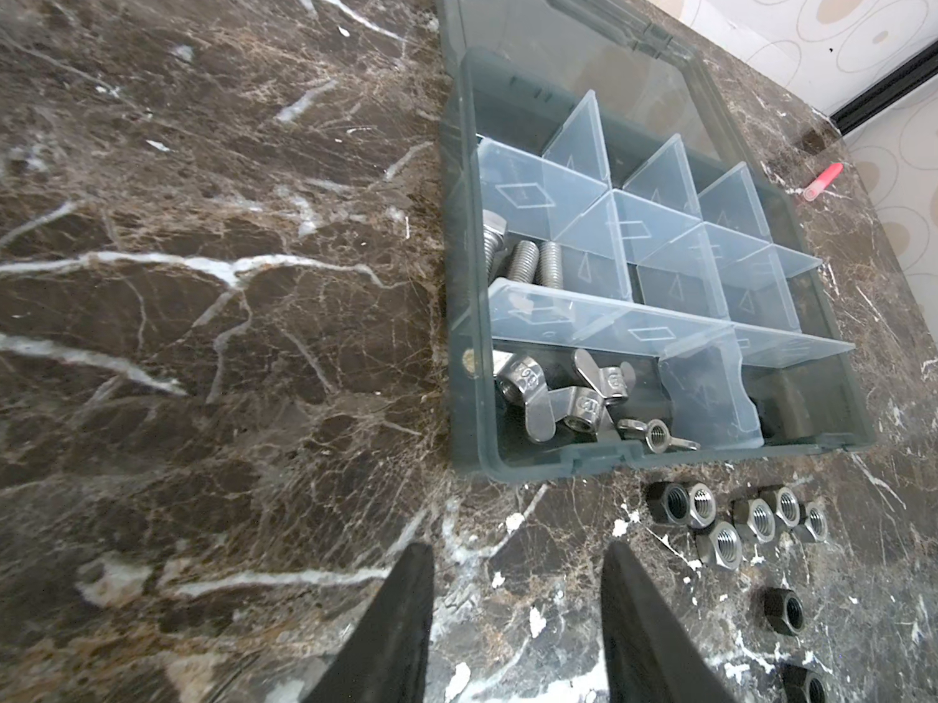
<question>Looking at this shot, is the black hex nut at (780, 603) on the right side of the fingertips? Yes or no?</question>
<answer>yes</answer>
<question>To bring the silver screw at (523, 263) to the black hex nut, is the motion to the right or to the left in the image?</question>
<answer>right</answer>
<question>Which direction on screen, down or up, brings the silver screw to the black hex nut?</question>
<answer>down</answer>
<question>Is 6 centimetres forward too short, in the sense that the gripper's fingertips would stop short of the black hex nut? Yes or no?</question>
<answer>yes</answer>
